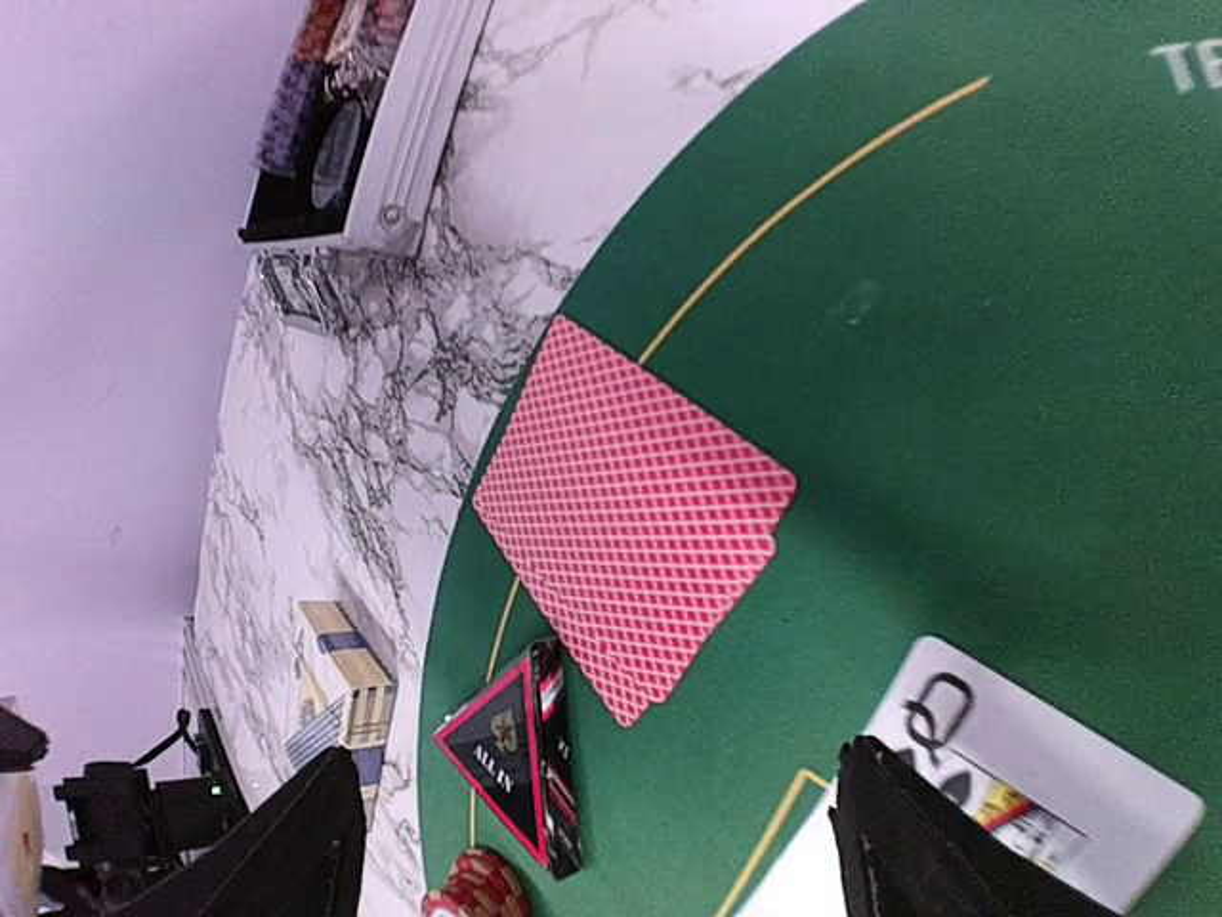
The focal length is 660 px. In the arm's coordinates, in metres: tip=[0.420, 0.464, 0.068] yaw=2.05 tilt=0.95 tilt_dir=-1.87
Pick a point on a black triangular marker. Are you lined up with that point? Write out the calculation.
Black triangular marker: pixel (506, 736)
Where the gripper would land if lowered straight down: (763, 725)
Gap right in the picture ≈ -0.075 m
Gap up in the picture ≈ -0.014 m
Picture right, in the arm's axes = (cos(yaw), sin(yaw)) = (cos(2.05), sin(2.05)) = (-0.461, 0.887)
Picture up, in the arm's axes = (-sin(yaw), cos(yaw)) = (-0.887, -0.461)
Move = gap right × picture right + gap up × picture up = -0.075 × (-0.461, 0.887) + (-0.014) × (-0.887, -0.461) = (0.047, -0.060) m
New position = tip + move = (0.420, 0.464) + (0.047, -0.060) = (0.467, 0.404) m
Distance to move = √(0.047² + (-0.060)²) = 0.076 m
Lined up (within 0.02 m)? 0.076 ≥ 0.02, so no
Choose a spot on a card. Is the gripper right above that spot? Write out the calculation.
Card: pixel (1051, 788)
Where the gripper would land if lowered straight down: (763, 725)
Gap right in the picture ≈ 0.060 m
Gap up in the picture ≈ -0.008 m
Picture right, in the arm's axes = (cos(yaw), sin(yaw)) = (cos(2.05), sin(2.05)) = (-0.461, 0.887)
Picture up, in the arm's axes = (-sin(yaw), cos(yaw)) = (-0.887, -0.461)
Move = gap right × picture right + gap up × picture up = 0.060 × (-0.461, 0.887) + (-0.008) × (-0.887, -0.461) = (-0.021, 0.057) m
New position = tip + move = (0.420, 0.464) + (-0.021, 0.057) = (0.399, 0.521) m
Distance to move = √((-0.021)² + 0.057²) = 0.061 m
Lined up (within 0.02 m)? 0.061 ≥ 0.02, so no
